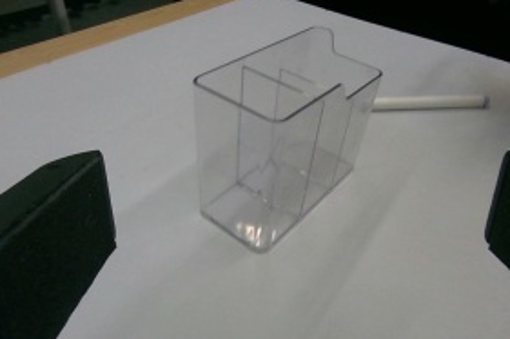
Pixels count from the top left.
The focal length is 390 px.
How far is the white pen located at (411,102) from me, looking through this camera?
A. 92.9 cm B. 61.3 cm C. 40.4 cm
C. 40.4 cm
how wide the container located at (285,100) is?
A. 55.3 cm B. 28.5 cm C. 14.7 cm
C. 14.7 cm
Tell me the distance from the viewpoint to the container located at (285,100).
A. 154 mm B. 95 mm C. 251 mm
C. 251 mm
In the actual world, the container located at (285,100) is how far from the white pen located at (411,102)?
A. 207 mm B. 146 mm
A. 207 mm
